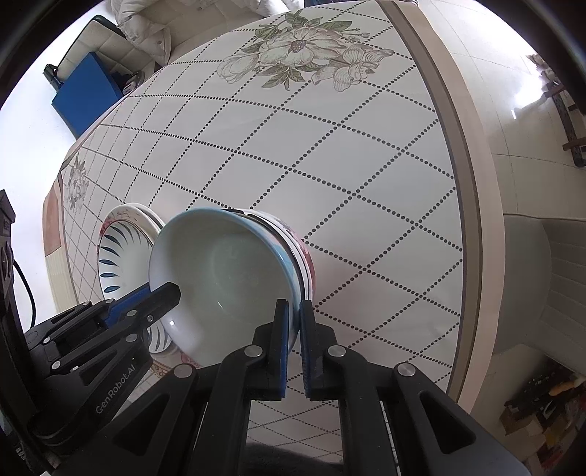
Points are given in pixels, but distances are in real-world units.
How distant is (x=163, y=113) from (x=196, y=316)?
10.58 inches

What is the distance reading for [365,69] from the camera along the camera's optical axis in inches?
6.48

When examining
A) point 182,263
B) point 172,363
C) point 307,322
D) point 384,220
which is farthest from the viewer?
point 172,363

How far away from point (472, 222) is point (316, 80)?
0.206 meters

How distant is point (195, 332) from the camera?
15.6 centimetres

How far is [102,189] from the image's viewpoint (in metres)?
0.291

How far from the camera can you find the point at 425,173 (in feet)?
0.555

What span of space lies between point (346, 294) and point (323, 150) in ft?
0.447

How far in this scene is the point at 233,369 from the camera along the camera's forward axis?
6.5cm

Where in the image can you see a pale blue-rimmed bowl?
[223, 271]

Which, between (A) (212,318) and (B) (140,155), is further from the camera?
(B) (140,155)

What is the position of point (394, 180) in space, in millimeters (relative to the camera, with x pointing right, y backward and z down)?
(92, -179, -61)

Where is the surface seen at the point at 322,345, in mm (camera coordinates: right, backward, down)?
(12, -84, 39)

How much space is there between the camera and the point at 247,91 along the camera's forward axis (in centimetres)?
20.0

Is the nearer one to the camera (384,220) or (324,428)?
(384,220)

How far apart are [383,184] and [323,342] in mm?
151

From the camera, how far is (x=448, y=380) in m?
0.185

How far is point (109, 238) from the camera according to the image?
0.241 metres

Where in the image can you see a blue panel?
[87,95]
